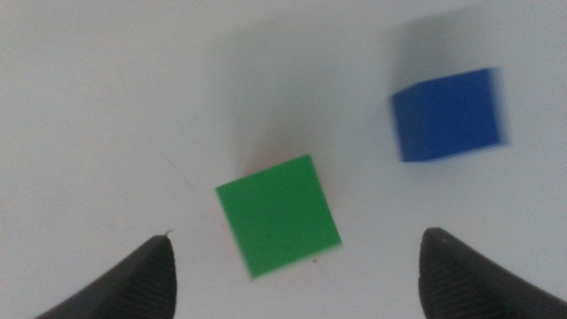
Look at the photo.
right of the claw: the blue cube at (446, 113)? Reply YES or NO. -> YES
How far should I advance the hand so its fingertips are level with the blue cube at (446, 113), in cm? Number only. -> 14.4
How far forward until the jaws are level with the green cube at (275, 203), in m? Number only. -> 0.081
